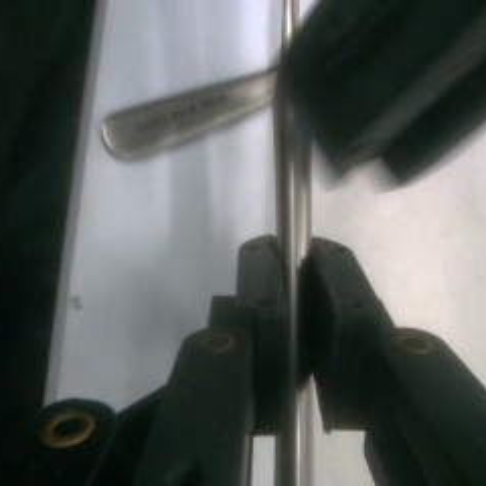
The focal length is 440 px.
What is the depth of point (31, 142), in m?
0.108
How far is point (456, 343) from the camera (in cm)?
16.2
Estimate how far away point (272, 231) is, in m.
0.133
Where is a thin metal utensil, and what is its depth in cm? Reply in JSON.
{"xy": [163, 124], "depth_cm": 12.0}
